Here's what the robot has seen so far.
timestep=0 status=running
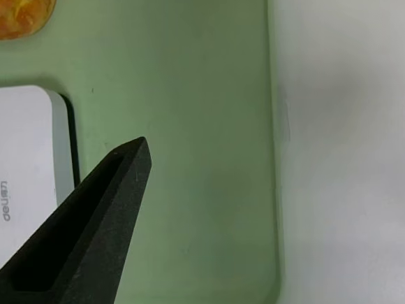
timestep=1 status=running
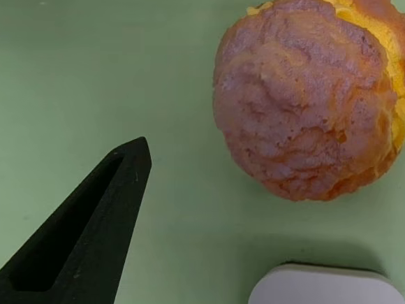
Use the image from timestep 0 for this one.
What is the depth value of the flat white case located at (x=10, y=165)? 0.277 metres
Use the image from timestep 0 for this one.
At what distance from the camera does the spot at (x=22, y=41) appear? 0.307 metres
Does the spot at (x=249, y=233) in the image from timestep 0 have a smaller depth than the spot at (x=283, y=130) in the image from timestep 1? No
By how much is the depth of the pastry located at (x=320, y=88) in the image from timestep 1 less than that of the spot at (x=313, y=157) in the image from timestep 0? 0.126 metres
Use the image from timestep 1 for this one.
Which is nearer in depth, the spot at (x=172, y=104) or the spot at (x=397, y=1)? The spot at (x=397, y=1)
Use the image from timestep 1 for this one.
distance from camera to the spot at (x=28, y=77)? 0.220 metres
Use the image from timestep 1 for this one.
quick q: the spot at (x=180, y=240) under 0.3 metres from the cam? Yes
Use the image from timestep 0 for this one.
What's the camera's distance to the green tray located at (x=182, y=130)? 0.275 metres
